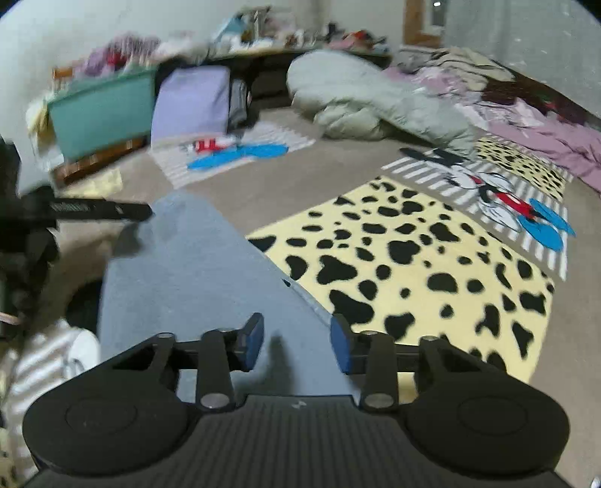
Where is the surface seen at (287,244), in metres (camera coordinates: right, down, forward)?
(-0.010, -0.009, 0.287)

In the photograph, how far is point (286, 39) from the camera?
127.4cm

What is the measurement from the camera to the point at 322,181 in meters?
0.39

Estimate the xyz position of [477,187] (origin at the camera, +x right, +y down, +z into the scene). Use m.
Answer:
(0.314, -0.115, 0.402)

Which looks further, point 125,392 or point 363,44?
point 363,44

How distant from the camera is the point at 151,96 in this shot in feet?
2.87

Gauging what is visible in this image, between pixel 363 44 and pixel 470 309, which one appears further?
pixel 363 44

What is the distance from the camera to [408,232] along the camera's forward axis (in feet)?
0.99

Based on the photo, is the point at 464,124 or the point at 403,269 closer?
the point at 403,269

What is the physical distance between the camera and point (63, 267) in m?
0.26

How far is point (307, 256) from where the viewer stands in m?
0.27

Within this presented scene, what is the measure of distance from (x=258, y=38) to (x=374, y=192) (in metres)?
1.33

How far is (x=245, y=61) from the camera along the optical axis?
972 millimetres

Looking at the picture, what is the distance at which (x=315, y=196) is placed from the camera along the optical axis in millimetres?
362

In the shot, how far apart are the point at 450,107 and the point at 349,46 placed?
41.54 inches

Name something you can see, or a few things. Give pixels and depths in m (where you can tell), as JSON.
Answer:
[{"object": "patterned rug", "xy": [413, 255], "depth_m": 0.269}, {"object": "light blue fleece garment", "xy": [195, 270]}]

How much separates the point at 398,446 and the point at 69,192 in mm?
634

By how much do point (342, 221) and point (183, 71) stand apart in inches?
21.73
